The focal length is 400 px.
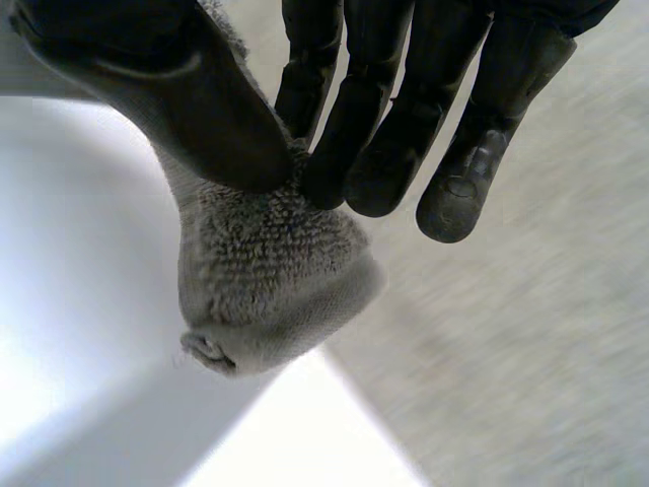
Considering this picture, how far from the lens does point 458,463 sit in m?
0.609

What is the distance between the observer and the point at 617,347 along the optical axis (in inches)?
20.38

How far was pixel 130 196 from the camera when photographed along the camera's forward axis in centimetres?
58.1

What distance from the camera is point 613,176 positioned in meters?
0.501

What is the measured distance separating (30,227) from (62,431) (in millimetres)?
227

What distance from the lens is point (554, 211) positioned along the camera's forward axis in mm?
529

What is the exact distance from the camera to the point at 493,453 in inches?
23.17

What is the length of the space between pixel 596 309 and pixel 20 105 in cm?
81.7

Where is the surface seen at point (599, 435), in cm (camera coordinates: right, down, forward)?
(37.8, 26.5, 53.6)

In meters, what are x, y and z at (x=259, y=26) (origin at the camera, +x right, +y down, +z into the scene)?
(-0.102, -0.350, 0.652)

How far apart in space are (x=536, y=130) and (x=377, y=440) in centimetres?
51.0

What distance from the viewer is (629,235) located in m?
0.501

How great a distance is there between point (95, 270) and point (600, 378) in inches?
25.97

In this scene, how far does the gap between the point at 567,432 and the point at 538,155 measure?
15.13 inches

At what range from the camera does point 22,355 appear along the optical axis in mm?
364

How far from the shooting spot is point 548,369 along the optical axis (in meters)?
0.551

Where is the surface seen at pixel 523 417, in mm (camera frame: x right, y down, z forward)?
(291, 254, 568)

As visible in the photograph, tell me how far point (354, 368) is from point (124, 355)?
0.359 meters
